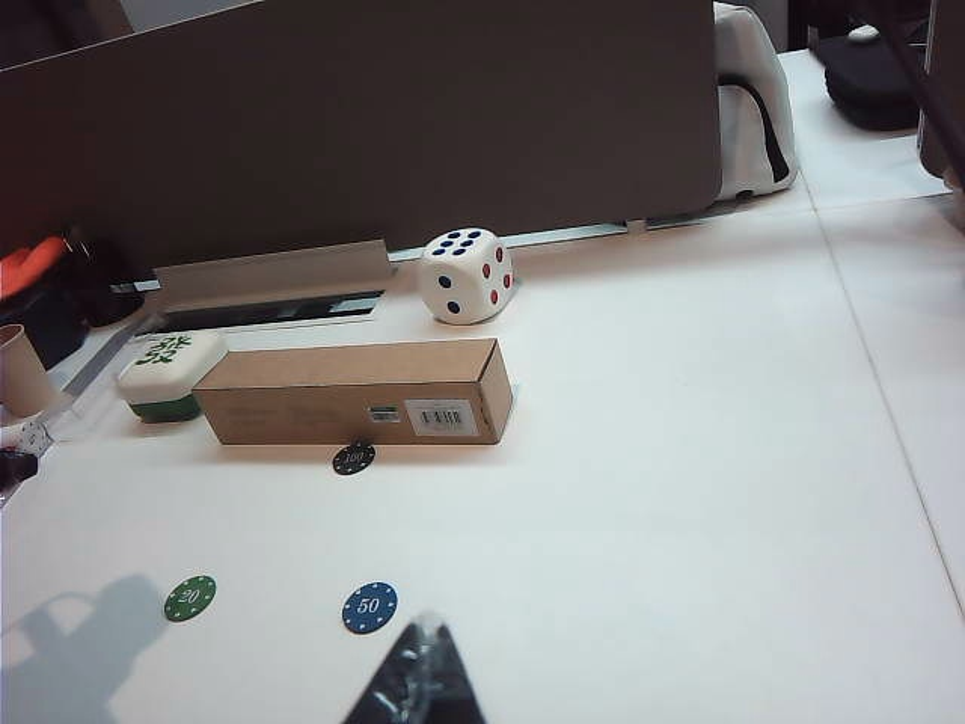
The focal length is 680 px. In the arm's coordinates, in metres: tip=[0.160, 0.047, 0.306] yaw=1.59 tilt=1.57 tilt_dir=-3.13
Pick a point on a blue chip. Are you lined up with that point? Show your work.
Blue chip: pixel (370, 608)
Where the gripper would land if lowered straight down: below the picture
Gap right in the picture ≈ -0.151 m
Gap up in the picture ≈ 0.249 m
Picture right, in the arm's axes = (cos(yaw), sin(yaw)) = (cos(1.59), sin(1.59)) = (-0.019, 1.000)
Picture up, in the arm's axes = (-sin(yaw), cos(yaw)) = (-1.000, -0.019)
Move = gap right × picture right + gap up × picture up = -0.151 × (-0.019, 1.000) + 0.249 × (-1.000, -0.019) = (-0.246, -0.156) m
Target = tip + move = (0.160, 0.047) + (-0.246, -0.156) = (-0.086, -0.109) m
Distance to move = √((-0.246)² + (-0.156)²) = 0.291 m
Lined up (within 0.02 m)? 0.291 ≥ 0.02, so no
